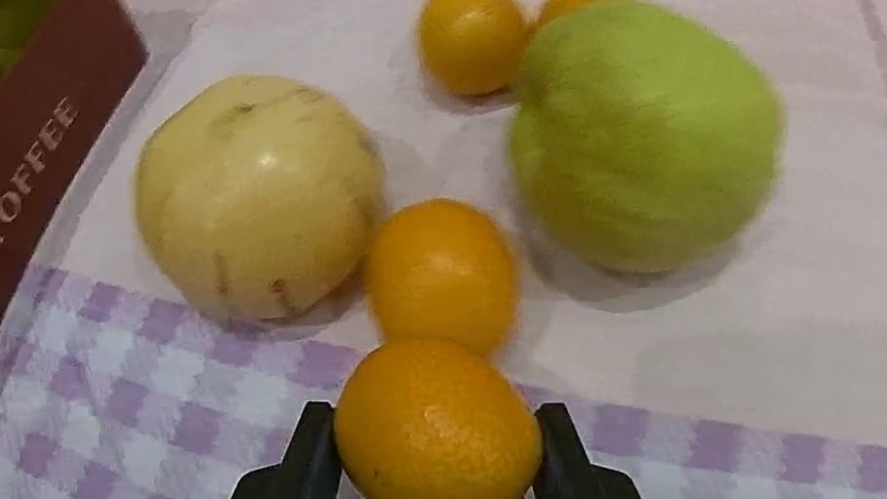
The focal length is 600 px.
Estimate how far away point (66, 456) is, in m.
0.141
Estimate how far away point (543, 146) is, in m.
0.125
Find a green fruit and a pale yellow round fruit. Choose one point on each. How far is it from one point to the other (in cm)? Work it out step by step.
Green fruit: pixel (643, 136), depth ≈ 10.8 cm
Pale yellow round fruit: pixel (257, 188), depth ≈ 12.4 cm
Offset in the image plane ≈ 7.8 cm
Depth offset = 12.4 - 10.8 = 1.6 cm
Straight-line distance = √(offset in the image plane² + depth offset²) = √(7.8² + 1.6²) = 8.0 cm
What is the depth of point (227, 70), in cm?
20.5
